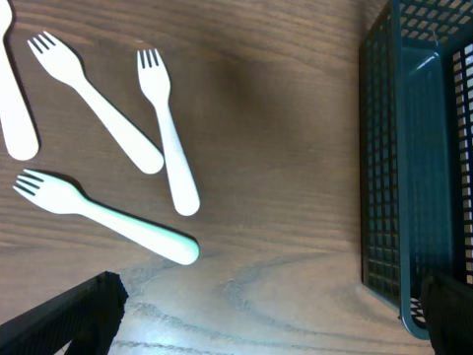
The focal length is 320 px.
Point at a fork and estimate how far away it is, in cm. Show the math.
Location: (60, 62)
Endpoints: (36, 37), (161, 168)
Size in the image = √((161 - 36)² + (168 - 37)²) = 181 px
Physical size ≈ 15.8 cm
Depth = focal length · physical size / size in the image = 320 · 15.8 / 181 = 27.9 cm
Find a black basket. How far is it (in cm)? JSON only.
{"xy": [451, 216], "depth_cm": 32.9}
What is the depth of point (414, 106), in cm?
34.4
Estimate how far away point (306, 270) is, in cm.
29.6
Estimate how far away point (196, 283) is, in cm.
27.4
